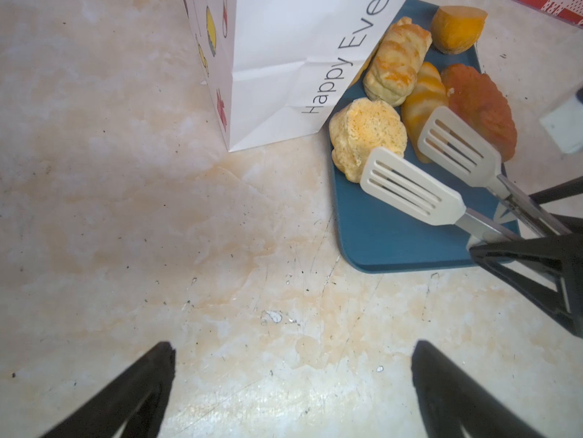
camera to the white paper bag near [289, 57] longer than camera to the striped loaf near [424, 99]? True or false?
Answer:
false
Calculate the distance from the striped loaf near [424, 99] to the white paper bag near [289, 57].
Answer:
~8.5 in
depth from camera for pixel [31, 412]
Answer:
~7.4 in
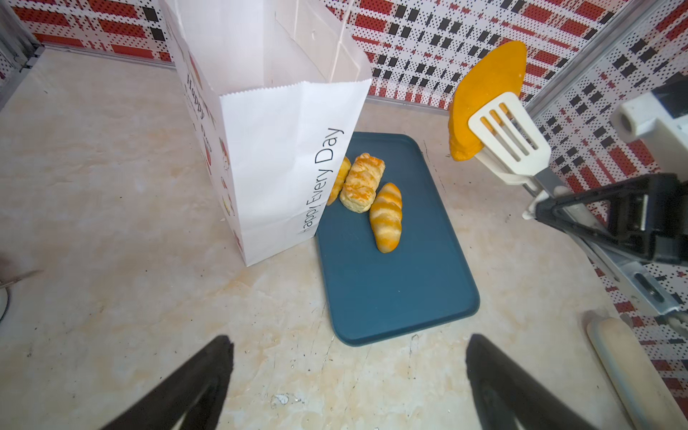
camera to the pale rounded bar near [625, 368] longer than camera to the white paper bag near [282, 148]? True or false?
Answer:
true
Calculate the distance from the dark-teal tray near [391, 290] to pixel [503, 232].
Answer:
~12.1 in
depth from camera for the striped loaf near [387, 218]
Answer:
~16.1 in
